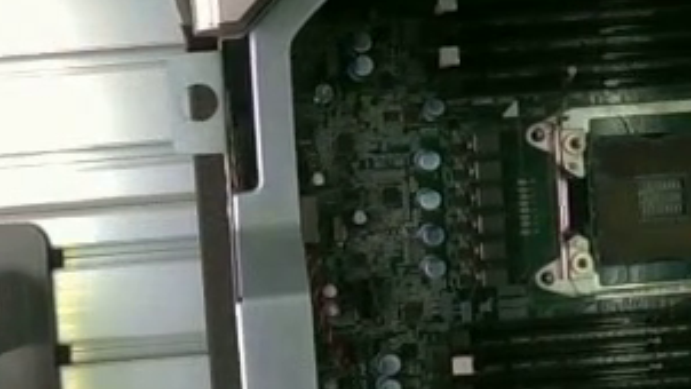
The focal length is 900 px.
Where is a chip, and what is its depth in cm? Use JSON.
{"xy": [666, 191], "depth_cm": 35.0}
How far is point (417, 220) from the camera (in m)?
0.35
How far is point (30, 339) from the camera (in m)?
0.36
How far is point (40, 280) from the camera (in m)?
0.36
